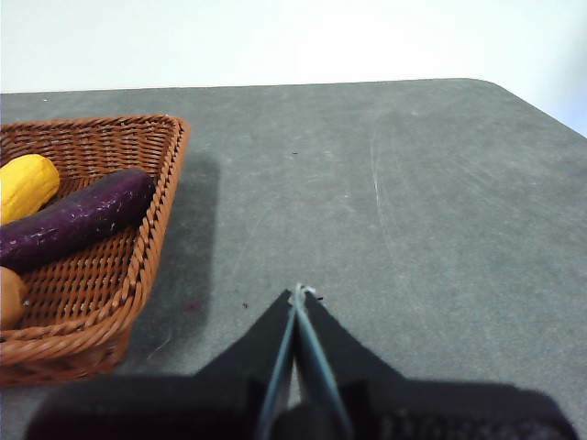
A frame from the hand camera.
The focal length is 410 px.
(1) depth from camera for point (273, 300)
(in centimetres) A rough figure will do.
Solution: 29 centimetres
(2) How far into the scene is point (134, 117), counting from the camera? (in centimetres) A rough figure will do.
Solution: 40 centimetres
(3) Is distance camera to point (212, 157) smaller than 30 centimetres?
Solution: no
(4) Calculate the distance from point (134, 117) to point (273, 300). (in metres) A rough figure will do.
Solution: 0.24 metres
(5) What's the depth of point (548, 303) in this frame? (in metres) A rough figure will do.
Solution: 0.29 metres
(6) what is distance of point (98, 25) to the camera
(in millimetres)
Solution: 623 millimetres
